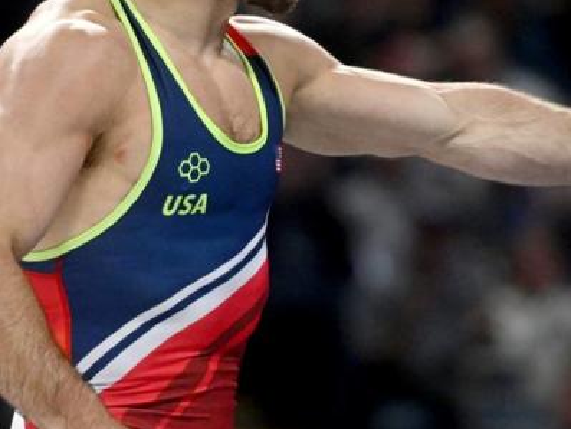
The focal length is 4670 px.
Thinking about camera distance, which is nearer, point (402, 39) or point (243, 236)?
point (243, 236)

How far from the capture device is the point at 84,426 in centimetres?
883

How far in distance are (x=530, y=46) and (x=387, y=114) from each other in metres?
17.0

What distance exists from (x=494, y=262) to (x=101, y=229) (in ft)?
49.3

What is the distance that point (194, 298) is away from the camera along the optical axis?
10.1 metres

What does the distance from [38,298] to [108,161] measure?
1.10 ft

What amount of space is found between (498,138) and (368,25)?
1482 cm

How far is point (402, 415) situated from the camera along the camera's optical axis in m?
22.0

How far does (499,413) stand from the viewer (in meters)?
23.4

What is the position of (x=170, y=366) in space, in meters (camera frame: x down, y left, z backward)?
(0.33, 0.25, -10.12)

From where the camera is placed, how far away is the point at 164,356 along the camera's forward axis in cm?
1010

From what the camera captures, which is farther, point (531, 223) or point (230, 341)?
point (531, 223)

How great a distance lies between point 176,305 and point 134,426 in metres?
0.28

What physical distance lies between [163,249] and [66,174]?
0.64m

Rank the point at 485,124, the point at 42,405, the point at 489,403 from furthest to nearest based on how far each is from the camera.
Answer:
the point at 489,403, the point at 485,124, the point at 42,405

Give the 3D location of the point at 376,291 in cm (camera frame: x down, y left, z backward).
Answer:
(40, -47, -2422)

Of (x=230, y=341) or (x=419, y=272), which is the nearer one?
(x=230, y=341)

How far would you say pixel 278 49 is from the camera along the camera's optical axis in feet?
36.4

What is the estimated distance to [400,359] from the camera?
2294 cm

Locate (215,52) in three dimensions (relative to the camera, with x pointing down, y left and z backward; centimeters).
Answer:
(-36, 16, -1044)

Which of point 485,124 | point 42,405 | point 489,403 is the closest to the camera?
point 42,405

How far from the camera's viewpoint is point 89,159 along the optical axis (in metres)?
9.77

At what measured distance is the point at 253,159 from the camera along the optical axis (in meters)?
10.2
